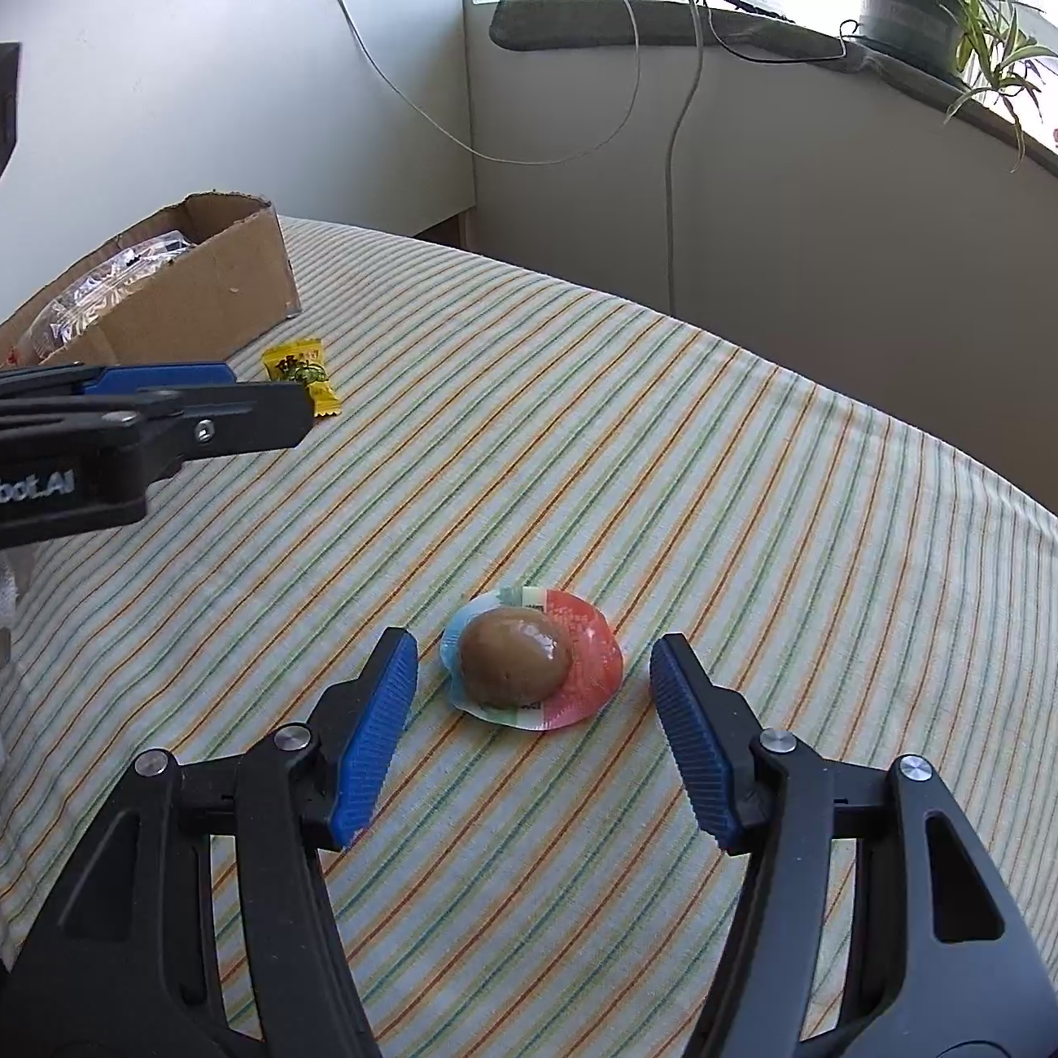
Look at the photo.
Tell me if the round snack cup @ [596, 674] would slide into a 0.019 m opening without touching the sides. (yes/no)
No
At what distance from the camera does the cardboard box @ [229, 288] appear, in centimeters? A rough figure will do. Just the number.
19
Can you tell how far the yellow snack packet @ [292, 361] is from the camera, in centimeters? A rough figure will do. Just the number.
19
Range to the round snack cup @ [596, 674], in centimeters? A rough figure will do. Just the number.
12
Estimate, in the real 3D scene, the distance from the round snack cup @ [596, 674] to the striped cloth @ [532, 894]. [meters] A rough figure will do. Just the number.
0.06
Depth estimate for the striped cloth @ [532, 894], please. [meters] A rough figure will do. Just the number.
0.09
